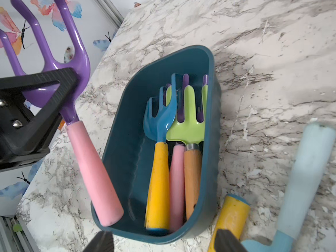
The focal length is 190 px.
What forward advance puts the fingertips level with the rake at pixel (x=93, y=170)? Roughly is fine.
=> The approach depth from the fingertips to the rake at pixel (x=93, y=170) is about 0.07 meters.
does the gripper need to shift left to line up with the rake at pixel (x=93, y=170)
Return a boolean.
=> true
